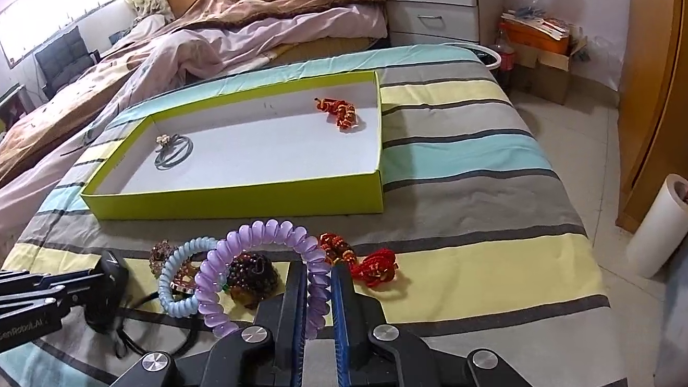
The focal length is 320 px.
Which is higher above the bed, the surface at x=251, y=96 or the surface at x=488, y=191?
surface at x=251, y=96
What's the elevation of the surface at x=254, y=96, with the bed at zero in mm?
22
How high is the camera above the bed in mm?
153
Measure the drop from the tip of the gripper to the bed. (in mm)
41
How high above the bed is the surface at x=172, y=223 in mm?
0
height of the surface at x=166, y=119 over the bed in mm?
18
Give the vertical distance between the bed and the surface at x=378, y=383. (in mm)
79
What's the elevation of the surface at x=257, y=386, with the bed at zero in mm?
85
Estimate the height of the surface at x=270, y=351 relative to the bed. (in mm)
80
